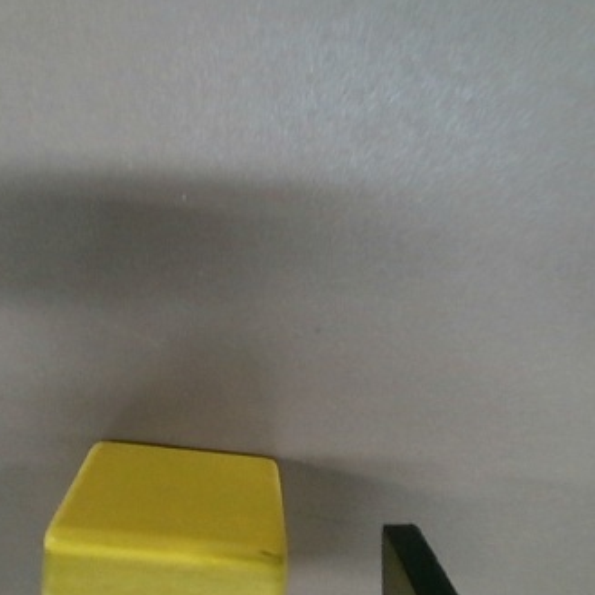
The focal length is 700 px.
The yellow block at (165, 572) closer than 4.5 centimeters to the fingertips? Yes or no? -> Yes.
